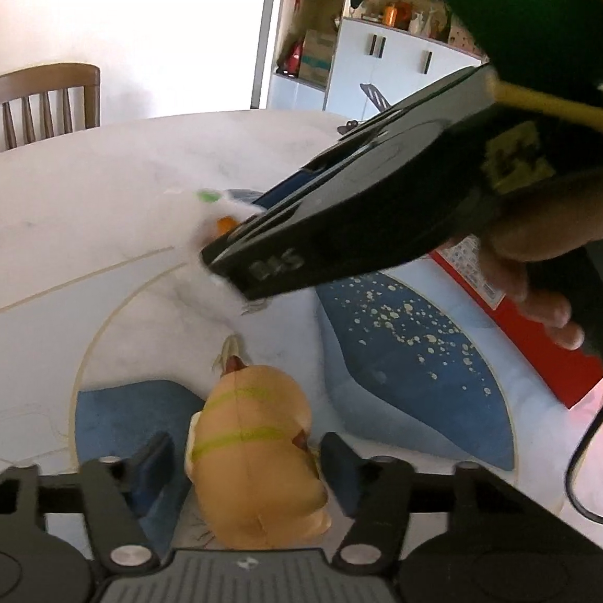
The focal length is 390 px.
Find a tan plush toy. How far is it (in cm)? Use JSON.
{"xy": [255, 468], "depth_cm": 11.3}
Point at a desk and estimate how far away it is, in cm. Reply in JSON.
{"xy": [15, 249], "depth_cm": 23.2}
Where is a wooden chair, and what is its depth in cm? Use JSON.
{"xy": [17, 92], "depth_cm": 68.0}
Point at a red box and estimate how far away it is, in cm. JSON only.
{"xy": [527, 333], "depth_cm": 22.7}
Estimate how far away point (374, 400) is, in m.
0.185
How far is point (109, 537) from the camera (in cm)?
6.4
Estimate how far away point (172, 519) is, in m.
0.136
